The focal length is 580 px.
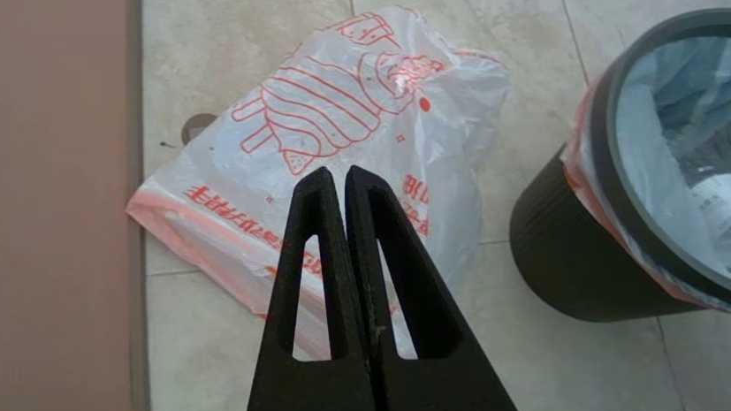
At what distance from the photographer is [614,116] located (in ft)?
1.65

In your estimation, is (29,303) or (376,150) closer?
(29,303)

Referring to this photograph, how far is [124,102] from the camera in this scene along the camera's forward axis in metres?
0.72

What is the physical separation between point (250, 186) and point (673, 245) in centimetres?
42.7

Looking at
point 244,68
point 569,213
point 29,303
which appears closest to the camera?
point 29,303

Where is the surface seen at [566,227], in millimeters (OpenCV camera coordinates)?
(204, 22, 626)

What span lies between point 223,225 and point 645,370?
1.790ft

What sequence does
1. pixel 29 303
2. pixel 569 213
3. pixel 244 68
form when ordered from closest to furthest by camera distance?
pixel 29 303 → pixel 569 213 → pixel 244 68

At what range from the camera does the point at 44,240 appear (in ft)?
1.51

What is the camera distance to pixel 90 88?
60.9 centimetres

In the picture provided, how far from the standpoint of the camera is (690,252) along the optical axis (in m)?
0.48

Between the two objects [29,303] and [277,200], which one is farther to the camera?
[277,200]

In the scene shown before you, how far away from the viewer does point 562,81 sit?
0.92 m

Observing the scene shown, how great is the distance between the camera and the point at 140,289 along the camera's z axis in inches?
26.45

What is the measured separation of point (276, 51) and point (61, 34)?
14.52 inches

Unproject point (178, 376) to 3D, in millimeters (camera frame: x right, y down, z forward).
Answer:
(-226, 205, 673)

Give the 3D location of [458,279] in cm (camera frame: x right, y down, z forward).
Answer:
(11.4, 9.3, 74.9)

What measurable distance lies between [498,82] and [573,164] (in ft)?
0.73

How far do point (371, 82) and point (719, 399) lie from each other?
0.57 meters

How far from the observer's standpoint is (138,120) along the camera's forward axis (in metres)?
0.77

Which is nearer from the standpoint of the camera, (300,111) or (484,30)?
(300,111)

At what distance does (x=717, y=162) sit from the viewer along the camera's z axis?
24.21 inches

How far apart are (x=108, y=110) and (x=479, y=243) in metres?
0.50
